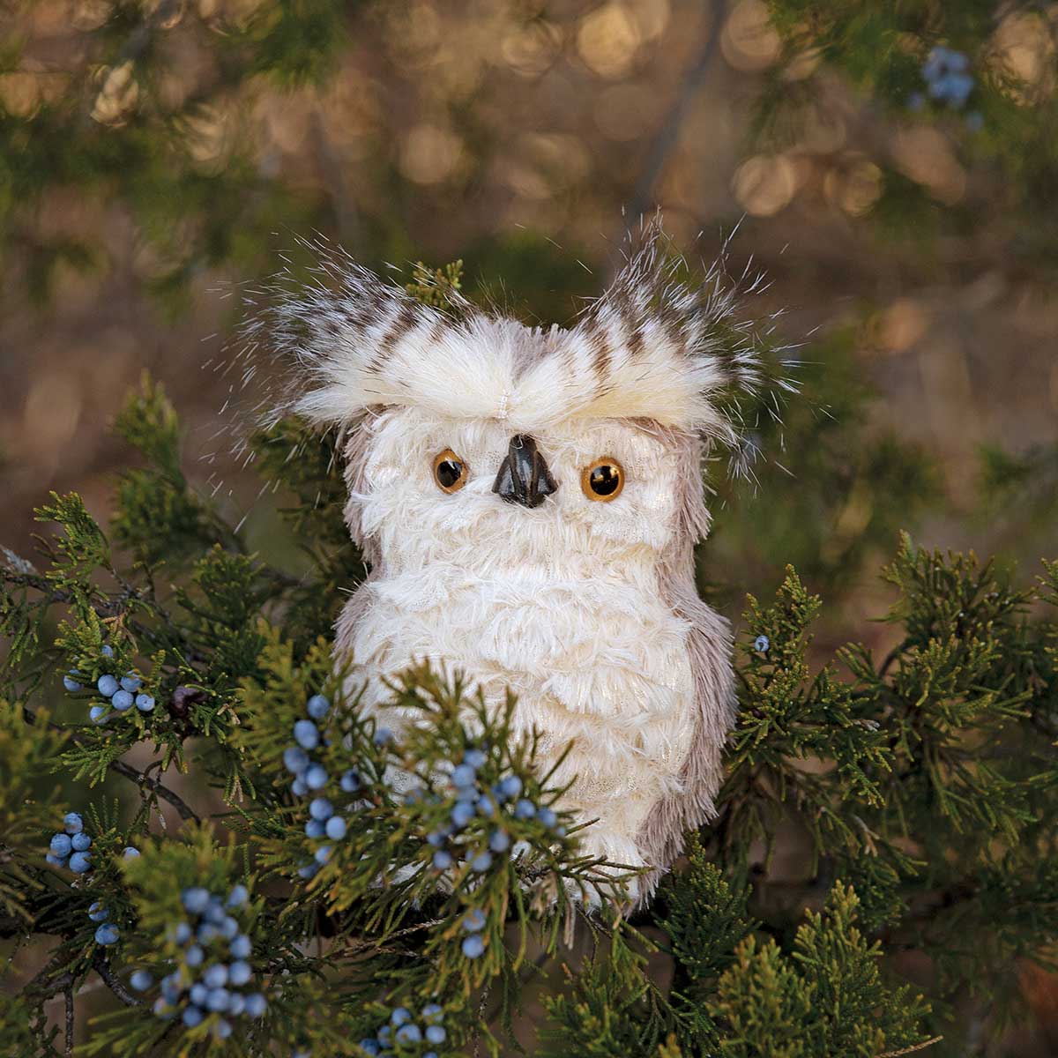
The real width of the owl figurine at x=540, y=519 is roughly 10.3 cm.
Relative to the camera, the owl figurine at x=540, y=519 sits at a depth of 34.5 cm.
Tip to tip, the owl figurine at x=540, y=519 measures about 16.5 cm.
